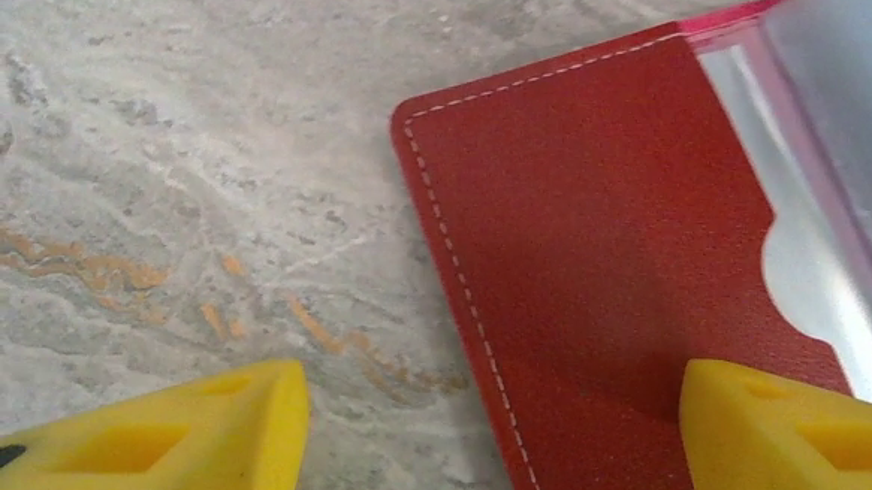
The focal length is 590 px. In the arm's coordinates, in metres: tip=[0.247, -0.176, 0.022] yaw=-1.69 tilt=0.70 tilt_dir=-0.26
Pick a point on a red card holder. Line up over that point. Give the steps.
Red card holder: pixel (593, 208)
Spot straight below the gripper: (490, 389)
Error right in the picture ≈ 0.019 m
Error up in the picture ≈ 0.030 m
Picture right, in the arm's axes = (cos(yaw), sin(yaw)) = (cos(-1.69), sin(-1.69)) = (-0.119, -0.993)
Picture up, in the arm's axes = (-sin(yaw), cos(yaw)) = (0.993, -0.119)
Move = error right · picture right + error up · picture up = 0.019 · (-0.119, -0.993) + 0.030 · (0.993, -0.119) = (0.028, -0.022) m
Target = tip + move = (0.247, -0.176) + (0.028, -0.022) = (0.275, -0.198) m
Distance to move = √(0.028² + (-0.022)²) = 0.036 m
Lined up to begin with (within 0.02 m)? 0.036 ≥ 0.02, so no
